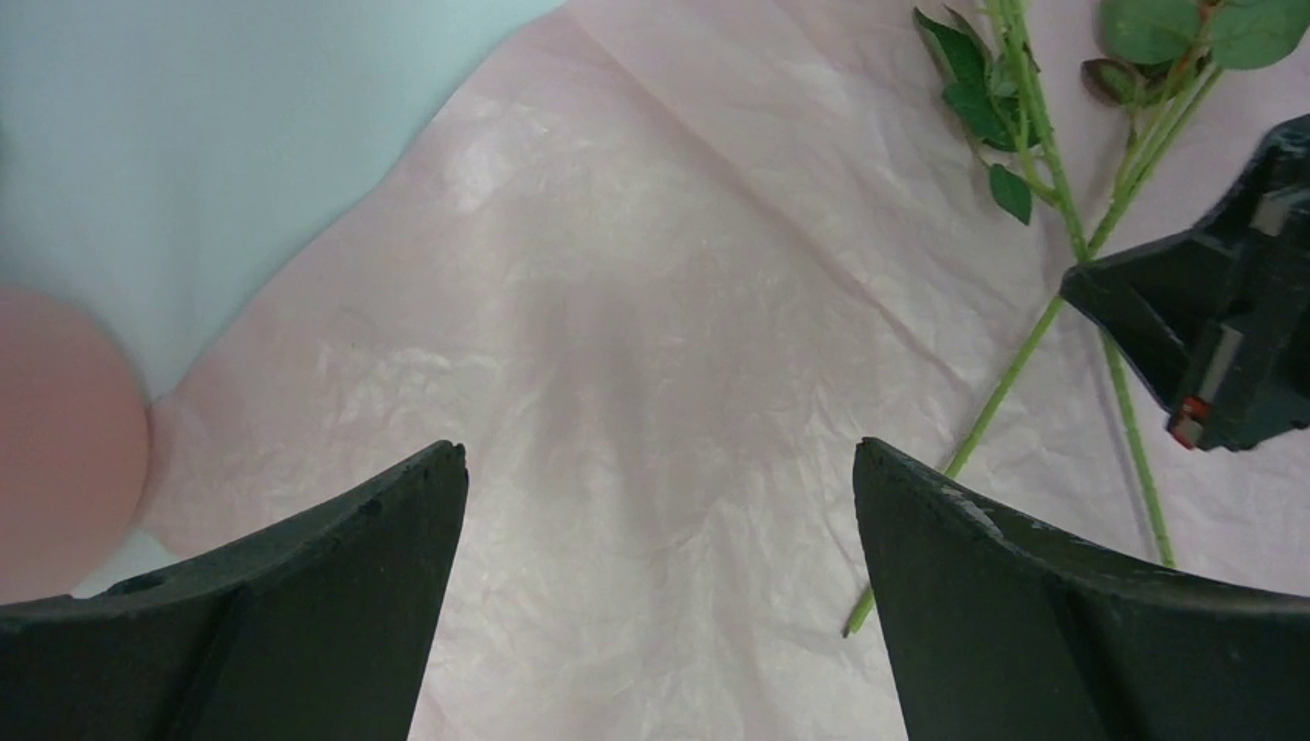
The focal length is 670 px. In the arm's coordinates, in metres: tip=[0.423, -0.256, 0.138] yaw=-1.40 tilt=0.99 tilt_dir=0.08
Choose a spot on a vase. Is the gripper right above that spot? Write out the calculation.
Vase: pixel (62, 440)
Where the gripper would land: (618, 448)
Offset right in the picture ≈ -0.173 m
Offset up in the picture ≈ 0.003 m
Picture right, in the arm's axes = (cos(yaw), sin(yaw)) = (cos(-1.40), sin(-1.40)) = (0.170, -0.985)
Picture up, in the arm's axes = (-sin(yaw), cos(yaw)) = (0.985, 0.170)
Move = offset right * picture right + offset up * picture up = -0.173 * (0.170, -0.985) + 0.003 * (0.985, 0.170) = (-0.026, 0.171) m
Goal = tip + move = (0.423, -0.256) + (-0.026, 0.171) = (0.397, -0.085) m
Length of the move = sqrt((-0.026)^2 + 0.171^2) = 0.173 m
Lined up (within 0.02 m)? 0.173 >= 0.02, so no
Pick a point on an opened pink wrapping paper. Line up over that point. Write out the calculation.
Opened pink wrapping paper: pixel (618, 309)
Where the gripper would land: (618, 448)
Offset right in the picture ≈ -0.001 m
Offset up in the picture ≈ 0.056 m
Picture right, in the arm's axes = (cos(yaw), sin(yaw)) = (cos(-1.40), sin(-1.40)) = (0.170, -0.985)
Picture up, in the arm's axes = (-sin(yaw), cos(yaw)) = (0.985, 0.170)
Move = offset right * picture right + offset up * picture up = -0.001 * (0.170, -0.985) + 0.056 * (0.985, 0.170) = (0.055, 0.011) m
Goal = tip + move = (0.423, -0.256) + (0.055, 0.011) = (0.478, -0.245) m
Length of the move = sqrt(0.055^2 + 0.011^2) = 0.056 m
Lined up to begin with (within 0.02 m)? 0.056 >= 0.02, so no
